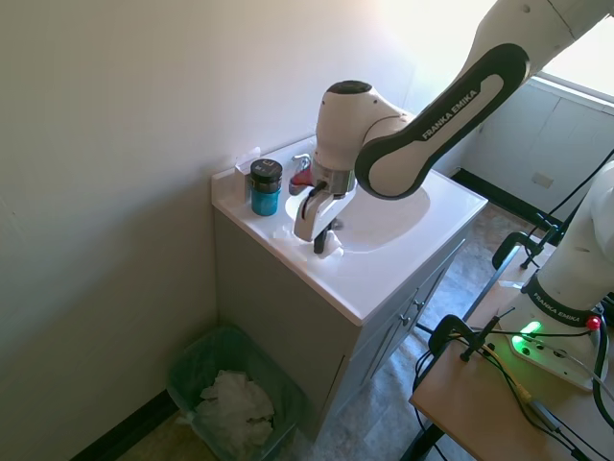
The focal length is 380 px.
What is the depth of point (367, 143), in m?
0.558
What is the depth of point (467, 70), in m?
0.473
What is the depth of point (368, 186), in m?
0.551
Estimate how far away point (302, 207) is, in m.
0.628
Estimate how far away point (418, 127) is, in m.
0.498
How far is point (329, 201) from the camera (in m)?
0.672
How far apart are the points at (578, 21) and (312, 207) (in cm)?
41.8
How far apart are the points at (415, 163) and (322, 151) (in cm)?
17.1
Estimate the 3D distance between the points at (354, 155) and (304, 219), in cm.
13.6
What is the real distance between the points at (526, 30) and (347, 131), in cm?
25.6
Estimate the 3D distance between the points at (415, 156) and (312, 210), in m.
0.197
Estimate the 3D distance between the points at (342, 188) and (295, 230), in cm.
11.1
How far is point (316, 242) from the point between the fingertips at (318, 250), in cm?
3.4
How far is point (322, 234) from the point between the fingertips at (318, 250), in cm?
6.5
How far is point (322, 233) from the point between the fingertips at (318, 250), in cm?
6.8
